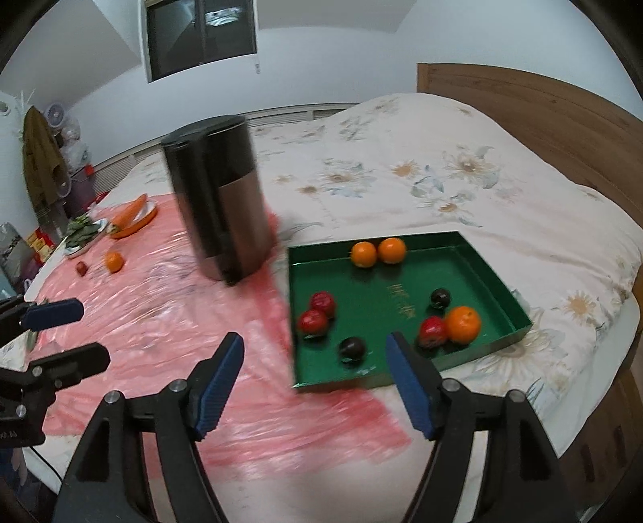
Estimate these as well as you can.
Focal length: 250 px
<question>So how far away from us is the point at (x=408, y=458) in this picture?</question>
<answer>around 15.2 cm</answer>
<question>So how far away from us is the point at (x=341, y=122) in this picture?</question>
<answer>around 100.8 cm</answer>
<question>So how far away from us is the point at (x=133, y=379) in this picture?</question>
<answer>around 21.7 cm</answer>
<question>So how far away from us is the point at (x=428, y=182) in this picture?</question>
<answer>around 56.0 cm</answer>
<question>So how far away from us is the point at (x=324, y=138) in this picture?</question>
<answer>around 93.6 cm</answer>
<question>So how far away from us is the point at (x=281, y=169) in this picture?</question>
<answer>around 70.9 cm</answer>
